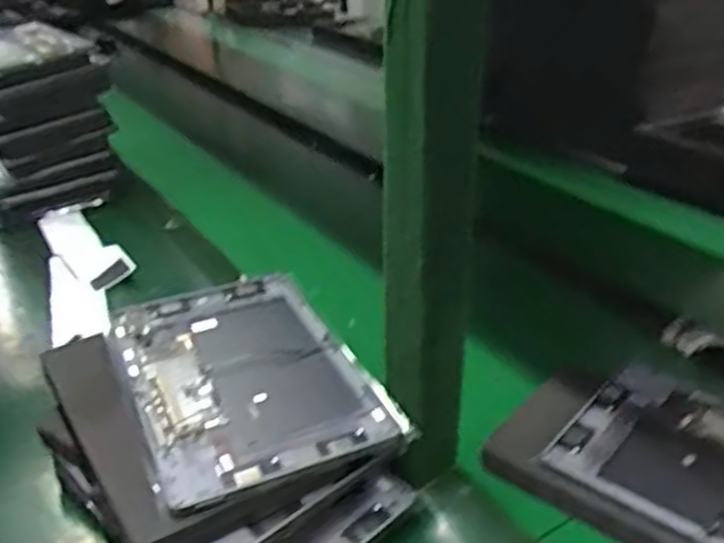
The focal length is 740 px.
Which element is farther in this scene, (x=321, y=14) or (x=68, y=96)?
(x=321, y=14)

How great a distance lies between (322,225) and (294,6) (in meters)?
1.116

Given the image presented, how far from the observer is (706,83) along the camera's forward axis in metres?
1.144

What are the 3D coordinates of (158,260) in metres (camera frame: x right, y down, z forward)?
(-0.261, -0.015, 0.946)

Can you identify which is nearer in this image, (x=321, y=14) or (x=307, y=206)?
(x=307, y=206)

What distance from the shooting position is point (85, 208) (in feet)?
3.327

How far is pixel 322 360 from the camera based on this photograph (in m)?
0.597

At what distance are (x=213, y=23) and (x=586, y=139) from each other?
126.2cm

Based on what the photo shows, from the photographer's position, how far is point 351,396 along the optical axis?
1.820 ft

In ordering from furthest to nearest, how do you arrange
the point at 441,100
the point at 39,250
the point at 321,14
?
1. the point at 321,14
2. the point at 39,250
3. the point at 441,100

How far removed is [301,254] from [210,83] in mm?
616

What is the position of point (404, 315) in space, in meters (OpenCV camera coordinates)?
(0.028, 0.029, 0.487)

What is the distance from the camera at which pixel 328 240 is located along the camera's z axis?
1338mm

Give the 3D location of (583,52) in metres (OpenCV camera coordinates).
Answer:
(0.382, -0.379, 1.272)

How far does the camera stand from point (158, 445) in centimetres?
50.8

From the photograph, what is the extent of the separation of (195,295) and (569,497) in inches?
14.25

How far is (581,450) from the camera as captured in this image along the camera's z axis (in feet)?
1.913

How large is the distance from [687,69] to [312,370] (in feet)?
2.739

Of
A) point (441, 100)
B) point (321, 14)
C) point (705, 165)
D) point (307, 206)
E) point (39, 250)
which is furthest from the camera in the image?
point (321, 14)

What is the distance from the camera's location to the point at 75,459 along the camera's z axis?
0.564 metres

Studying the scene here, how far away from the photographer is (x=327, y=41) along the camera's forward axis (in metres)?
2.105
